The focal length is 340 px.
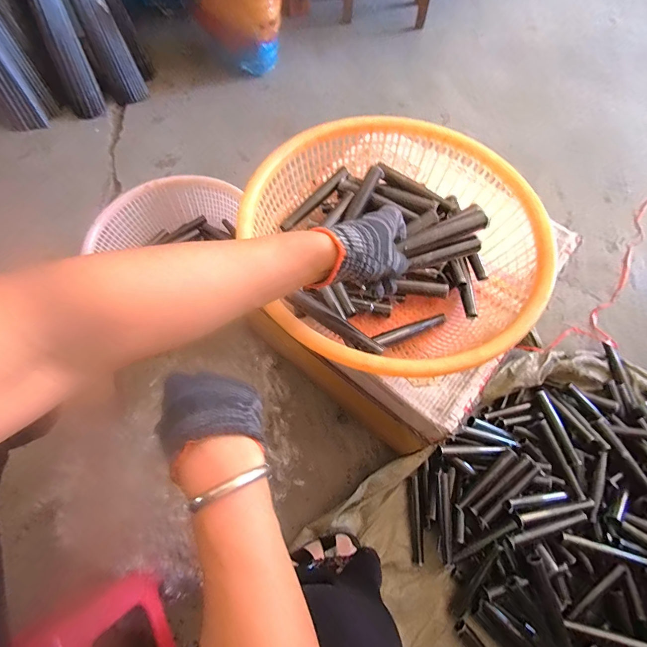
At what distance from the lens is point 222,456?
245mm

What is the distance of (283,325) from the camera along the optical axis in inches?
15.02

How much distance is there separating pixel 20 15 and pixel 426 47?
1329 mm

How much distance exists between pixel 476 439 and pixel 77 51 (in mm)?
1546

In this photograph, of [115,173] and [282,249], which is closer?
[282,249]

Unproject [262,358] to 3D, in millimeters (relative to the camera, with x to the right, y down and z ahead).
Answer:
(-138, 78, 773)

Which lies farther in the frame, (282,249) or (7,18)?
(7,18)

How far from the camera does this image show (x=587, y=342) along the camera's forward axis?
81.8 cm

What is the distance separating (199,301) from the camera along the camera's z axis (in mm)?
239

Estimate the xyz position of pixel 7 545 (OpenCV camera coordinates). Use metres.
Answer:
(-0.586, 0.412, 0.636)

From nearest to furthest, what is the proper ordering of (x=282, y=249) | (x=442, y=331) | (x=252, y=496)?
1. (x=252, y=496)
2. (x=282, y=249)
3. (x=442, y=331)

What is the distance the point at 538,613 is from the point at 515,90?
1503 mm

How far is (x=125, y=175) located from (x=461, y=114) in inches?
43.69

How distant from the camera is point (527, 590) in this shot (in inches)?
24.03

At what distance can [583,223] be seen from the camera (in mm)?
984

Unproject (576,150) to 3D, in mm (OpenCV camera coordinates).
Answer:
(805, -552, 1092)

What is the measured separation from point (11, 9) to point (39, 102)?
23.5 centimetres

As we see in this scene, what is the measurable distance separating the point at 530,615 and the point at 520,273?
59.5cm

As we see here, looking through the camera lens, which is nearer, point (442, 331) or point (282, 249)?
point (282, 249)

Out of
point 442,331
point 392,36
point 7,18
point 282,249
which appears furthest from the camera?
point 392,36

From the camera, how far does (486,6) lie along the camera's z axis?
4.606ft

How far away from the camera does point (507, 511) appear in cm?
61.5

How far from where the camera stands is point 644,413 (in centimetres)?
69.9
